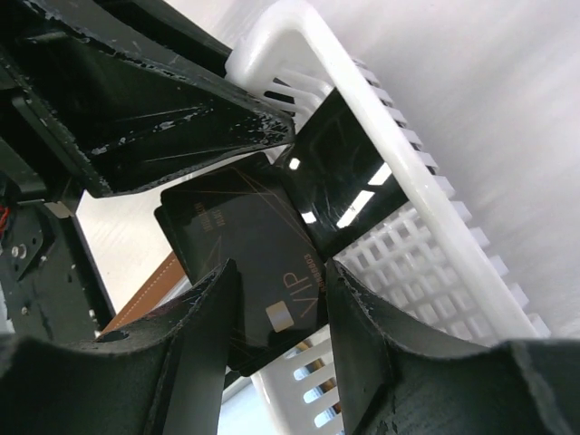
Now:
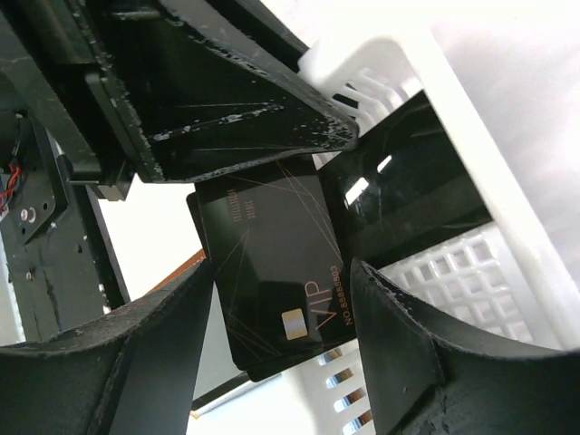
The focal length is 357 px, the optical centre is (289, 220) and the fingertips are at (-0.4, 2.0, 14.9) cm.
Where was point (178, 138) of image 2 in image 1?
[117, 150]
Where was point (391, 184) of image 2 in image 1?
[332, 170]
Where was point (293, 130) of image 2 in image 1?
[229, 131]
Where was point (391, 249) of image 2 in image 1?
[342, 233]
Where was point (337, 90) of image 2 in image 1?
[266, 87]
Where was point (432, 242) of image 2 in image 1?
[375, 221]
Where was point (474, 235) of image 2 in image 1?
[409, 208]
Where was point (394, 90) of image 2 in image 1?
[323, 80]
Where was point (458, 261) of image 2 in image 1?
[401, 235]
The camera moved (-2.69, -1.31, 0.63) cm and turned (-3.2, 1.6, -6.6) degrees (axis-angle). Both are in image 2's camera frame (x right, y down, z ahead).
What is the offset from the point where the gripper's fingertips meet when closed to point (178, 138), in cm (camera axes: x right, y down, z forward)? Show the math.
Same point in image 1: (117, 150)
Lens distortion: small
With the camera's turn undone = (117, 150) rotated by (3.2, -1.6, 6.6) degrees = (113, 107)
Shift in x = 113 - 178 = -65 px
Pixels from centre = 113 - 289 = -176 px
Depth = (focal length * move right - pixels from centre * move ahead) / shift = (357 * (-2.69) - (-176) * 0.63) / (-65) = (-960.33 - (-110.88)) / (-65) = -849.45 / (-65) = 13.1 cm
Right of the camera = (x - centre x) * depth / focal length = (178 - 289) * 13.1 / 357 = -4.1 cm
Down from the camera = (y - centre y) * depth / focal length = (138 - 220) * 13.1 / 357 = -3.0 cm
From the fingertips = (right, down, depth) - fingertips = (-4.1, -3.0, 13.1) - (-0.4, 2.0, 14.9) = (-3.7, -5.0, -1.8) cm
Between the fingers? no
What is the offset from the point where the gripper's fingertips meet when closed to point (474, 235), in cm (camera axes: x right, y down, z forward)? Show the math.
Same point in image 1: (409, 208)
Lens distortion: small
With the camera's turn undone = (409, 208) rotated by (3.2, -1.6, 6.6) degrees = (400, 201)
Shift in x = 400 - 474 = -74 px
Pixels from centre = 400 - 289 = 111 px
Depth = (focal length * move right - pixels from centre * move ahead) / shift = (357 * (-2.69) - 111 * 0.63) / (-74) = (-960.33 - 69.93) / (-74) = -1030.26 / (-74) = 13.9 cm
Right of the camera = (x - centre x) * depth / focal length = (474 - 289) * 13.9 / 357 = 7.2 cm
Down from the camera = (y - centre y) * depth / focal length = (235 - 220) * 13.9 / 357 = 0.6 cm
From the fingertips = (right, down, depth) - fingertips = (7.2, 0.6, 13.9) - (-0.4, 2.0, 14.9) = (7.6, -1.4, -1.0) cm
Between the fingers? no
